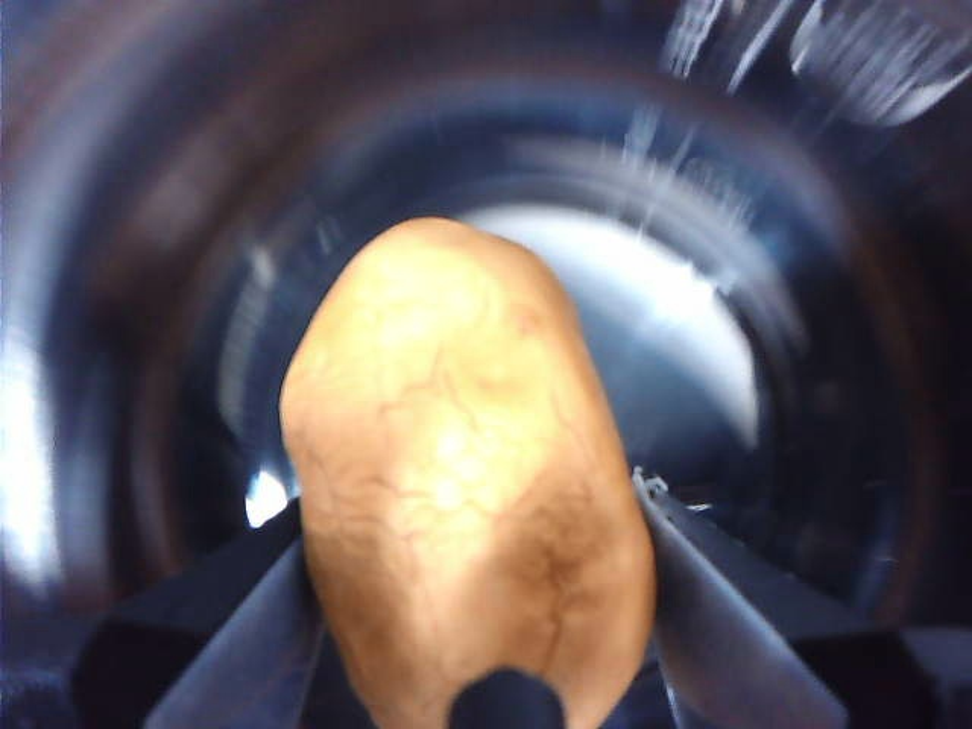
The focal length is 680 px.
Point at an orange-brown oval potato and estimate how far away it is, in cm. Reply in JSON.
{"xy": [463, 486], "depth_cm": 8.6}
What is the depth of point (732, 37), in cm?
19.6
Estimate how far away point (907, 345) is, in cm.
20.4
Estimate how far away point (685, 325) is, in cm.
21.7
